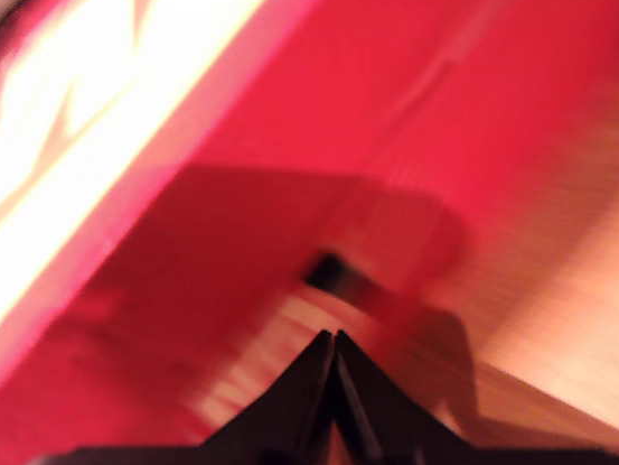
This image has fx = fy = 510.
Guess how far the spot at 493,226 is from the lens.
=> Depth: 7.3 inches.
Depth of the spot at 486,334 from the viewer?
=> It's about 6.7 inches away.
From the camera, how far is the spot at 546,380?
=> The depth is 6.0 inches.
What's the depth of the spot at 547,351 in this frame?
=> 6.1 inches from the camera.
